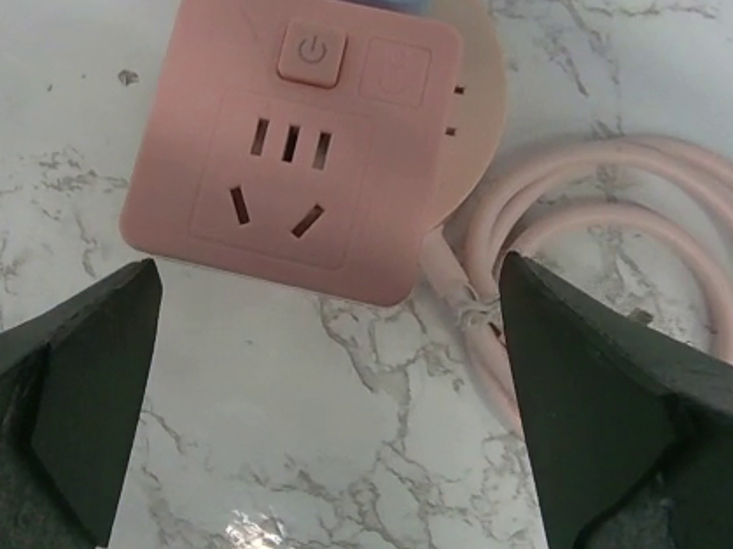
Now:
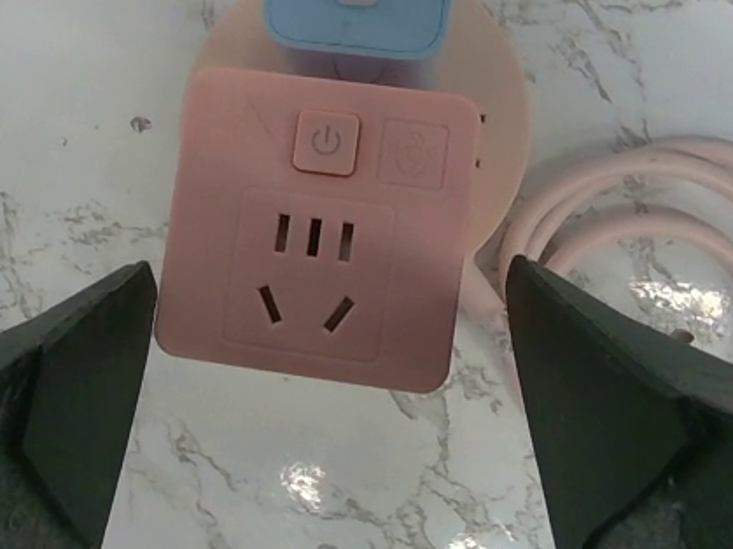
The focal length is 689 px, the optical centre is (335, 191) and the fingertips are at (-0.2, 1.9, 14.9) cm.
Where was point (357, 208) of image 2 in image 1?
[336, 118]
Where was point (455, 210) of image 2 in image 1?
[431, 129]
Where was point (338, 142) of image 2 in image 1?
[324, 52]
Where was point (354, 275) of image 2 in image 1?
[326, 183]
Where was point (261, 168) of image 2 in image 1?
[245, 73]
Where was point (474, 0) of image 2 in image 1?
out of view
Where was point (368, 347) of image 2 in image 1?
[333, 255]
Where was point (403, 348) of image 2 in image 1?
[367, 259]
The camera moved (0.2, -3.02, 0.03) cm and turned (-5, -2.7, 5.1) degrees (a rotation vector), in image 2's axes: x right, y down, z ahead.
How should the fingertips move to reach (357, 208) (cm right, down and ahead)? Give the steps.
In image 1: (336, 118)
Lens distortion: small
Corrected for the turn = (336, 118) rotated by (5, 2.7, -5.1) degrees = (359, 55)
Parallax in y = 55 - 208 = -153 px
Pixels from centre = 55 - 191 = -136 px
Depth = (focal length * move down - pixels from centre * move ahead) / parallax = (689 * (-3.02) - (-136) * 0.03) / (-153) = (-2080.78 - (-4.08)) / (-153) = -2076.7 / (-153) = 13.6 cm
Right of the camera = (x - centre x) * depth / focal length = (357 - 335) * 13.6 / 689 = 0.4 cm
Down from the camera = (y - centre y) * depth / focal length = (208 - 191) * 13.6 / 689 = 0.3 cm
Offset = (right, down, depth) - fingertips = (0.4, 0.3, 13.6) - (-0.2, 1.9, 14.9) = (0.6, -1.6, -1.3) cm
If I closed now, would that point be between the fingertips? no
